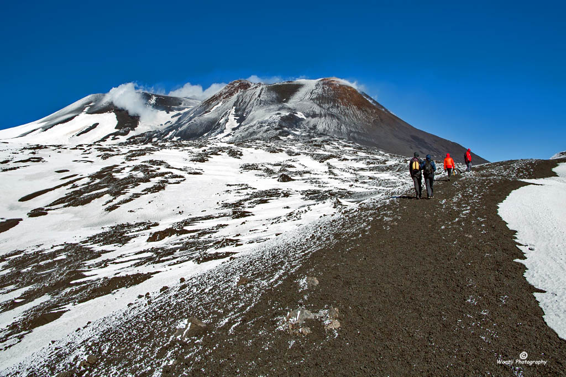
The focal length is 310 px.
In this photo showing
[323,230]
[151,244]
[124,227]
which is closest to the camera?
[323,230]

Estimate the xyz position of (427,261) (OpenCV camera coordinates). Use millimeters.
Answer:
(5472, 2762, 11648)

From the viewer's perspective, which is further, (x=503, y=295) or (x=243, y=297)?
(x=243, y=297)

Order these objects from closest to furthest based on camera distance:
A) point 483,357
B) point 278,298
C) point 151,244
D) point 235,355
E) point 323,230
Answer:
point 483,357, point 235,355, point 278,298, point 323,230, point 151,244

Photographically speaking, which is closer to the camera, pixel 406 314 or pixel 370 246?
pixel 406 314

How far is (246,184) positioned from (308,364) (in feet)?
170

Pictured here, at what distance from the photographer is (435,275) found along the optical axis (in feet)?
34.7

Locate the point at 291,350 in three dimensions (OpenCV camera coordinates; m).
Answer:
(0.23, 4.31, 8.18)

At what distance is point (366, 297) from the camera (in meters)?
9.87

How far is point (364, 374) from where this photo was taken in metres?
7.00

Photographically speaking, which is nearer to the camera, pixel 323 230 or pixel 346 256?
pixel 346 256

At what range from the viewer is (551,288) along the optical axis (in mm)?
8977

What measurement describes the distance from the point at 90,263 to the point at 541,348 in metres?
27.5

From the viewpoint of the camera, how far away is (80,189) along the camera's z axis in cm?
5866

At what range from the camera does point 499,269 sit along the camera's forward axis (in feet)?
34.0

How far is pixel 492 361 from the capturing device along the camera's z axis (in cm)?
683

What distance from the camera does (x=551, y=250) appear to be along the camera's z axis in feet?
37.1

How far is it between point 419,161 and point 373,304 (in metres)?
14.0

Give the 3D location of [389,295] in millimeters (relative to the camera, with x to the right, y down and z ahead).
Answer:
(3397, 3406, 9773)

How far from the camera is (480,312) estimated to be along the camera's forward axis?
8.44 meters

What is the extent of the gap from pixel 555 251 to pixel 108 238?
36666 mm

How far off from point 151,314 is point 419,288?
1007 centimetres

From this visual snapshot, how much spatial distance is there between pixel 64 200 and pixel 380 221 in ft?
188
